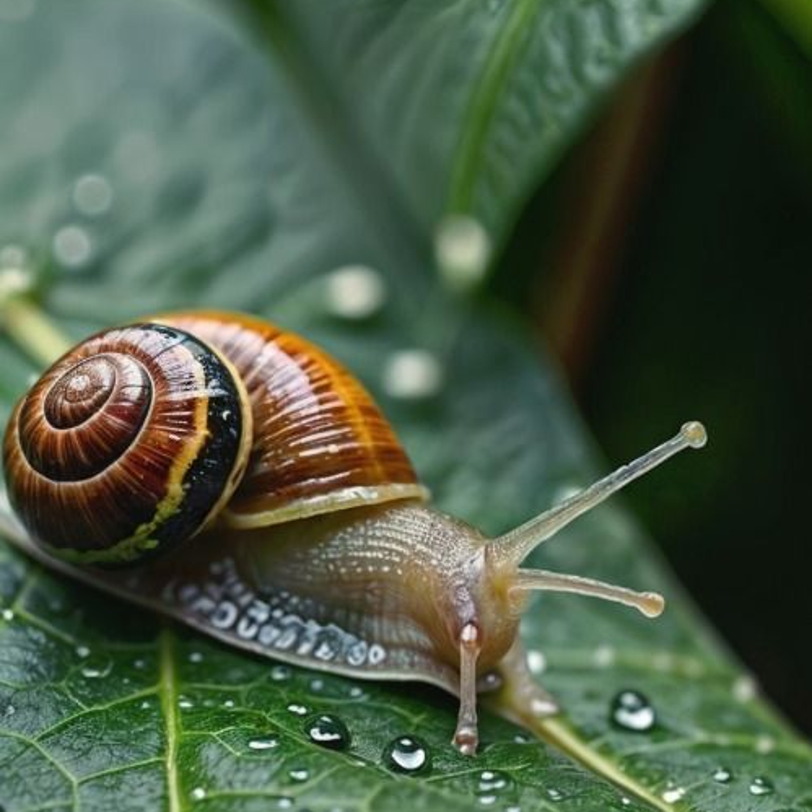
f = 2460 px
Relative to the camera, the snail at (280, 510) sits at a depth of 13.3 centimetres.
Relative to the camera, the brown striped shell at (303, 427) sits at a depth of 13.2 centimetres.
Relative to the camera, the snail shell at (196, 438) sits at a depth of 12.8 centimetres.
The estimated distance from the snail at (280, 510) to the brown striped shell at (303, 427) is 0.5 centimetres.
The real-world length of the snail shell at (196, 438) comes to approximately 2.0 centimetres.
